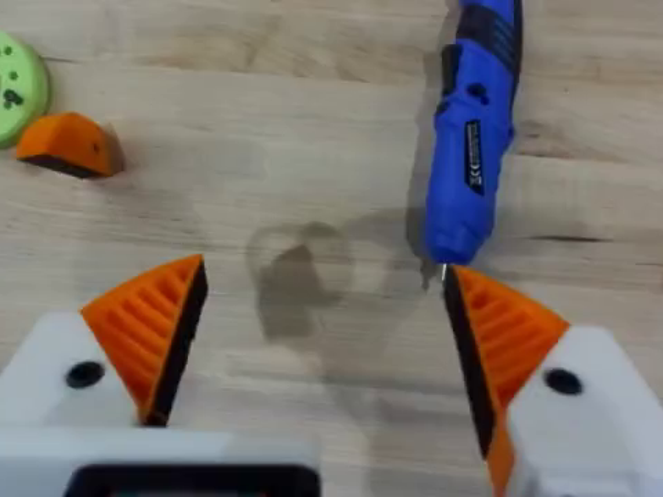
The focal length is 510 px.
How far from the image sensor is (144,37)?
1.240 feet

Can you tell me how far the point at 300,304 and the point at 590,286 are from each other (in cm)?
21.3

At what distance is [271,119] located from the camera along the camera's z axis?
0.378m

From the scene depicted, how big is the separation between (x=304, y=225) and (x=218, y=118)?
105mm

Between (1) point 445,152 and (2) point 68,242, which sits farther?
(2) point 68,242

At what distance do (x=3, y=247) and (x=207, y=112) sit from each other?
18.9cm

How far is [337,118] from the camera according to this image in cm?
37.8

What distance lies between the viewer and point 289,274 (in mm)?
379

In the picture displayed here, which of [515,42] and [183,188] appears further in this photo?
[183,188]

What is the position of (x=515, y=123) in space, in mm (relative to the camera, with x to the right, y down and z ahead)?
(136, -93, 378)

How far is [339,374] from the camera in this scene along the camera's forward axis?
380mm

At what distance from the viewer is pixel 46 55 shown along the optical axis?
1.240 feet

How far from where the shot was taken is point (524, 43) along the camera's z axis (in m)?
0.378

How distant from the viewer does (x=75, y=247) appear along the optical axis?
1.242ft

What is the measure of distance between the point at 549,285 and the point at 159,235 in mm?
293

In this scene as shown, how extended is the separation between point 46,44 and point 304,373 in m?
0.321

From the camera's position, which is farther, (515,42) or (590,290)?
(590,290)

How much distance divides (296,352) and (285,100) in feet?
0.625

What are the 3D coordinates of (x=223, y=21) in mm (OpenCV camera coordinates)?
(-83, -173, 378)

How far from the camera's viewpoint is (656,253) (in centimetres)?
37.9

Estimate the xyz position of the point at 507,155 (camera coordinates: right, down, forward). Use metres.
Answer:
(0.130, -0.069, 0.378)
